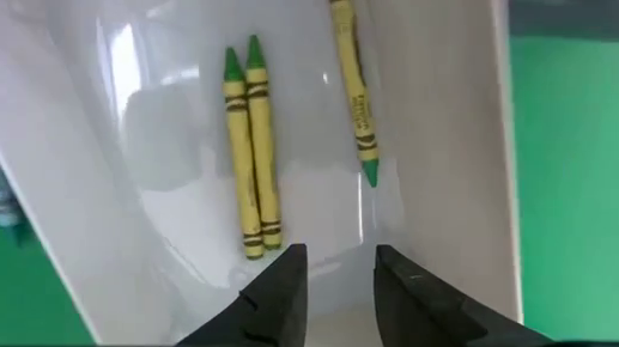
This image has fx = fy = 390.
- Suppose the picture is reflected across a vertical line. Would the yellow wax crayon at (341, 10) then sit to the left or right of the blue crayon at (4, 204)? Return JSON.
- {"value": "left"}
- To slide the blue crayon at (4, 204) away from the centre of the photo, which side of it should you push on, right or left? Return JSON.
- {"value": "right"}
